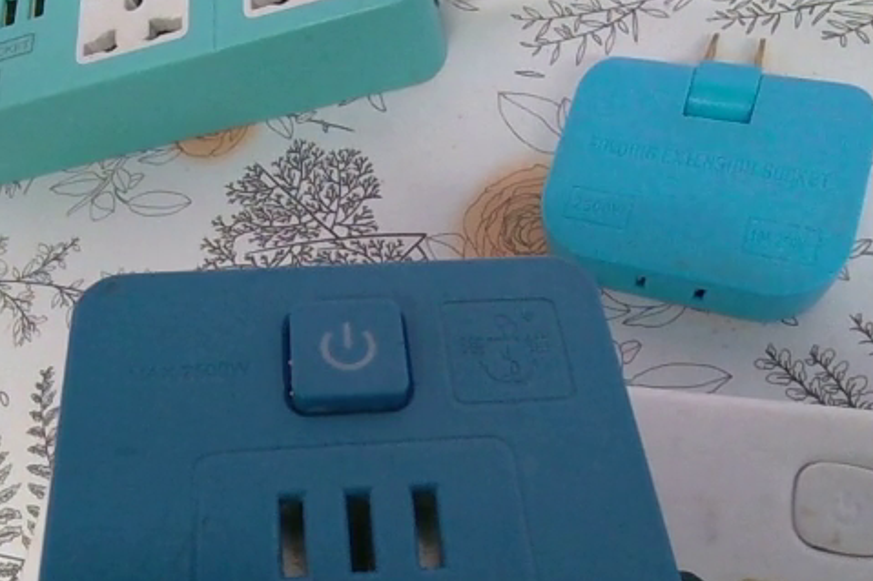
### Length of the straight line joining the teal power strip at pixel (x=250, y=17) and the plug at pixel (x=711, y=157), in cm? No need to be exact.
Around 12 centimeters.

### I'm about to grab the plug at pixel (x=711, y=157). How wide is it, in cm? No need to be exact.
roughly 6 centimeters

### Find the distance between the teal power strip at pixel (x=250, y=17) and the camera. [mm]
I'd estimate 202 millimeters.

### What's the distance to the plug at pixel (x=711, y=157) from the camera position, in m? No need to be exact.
Close to 0.17 meters.

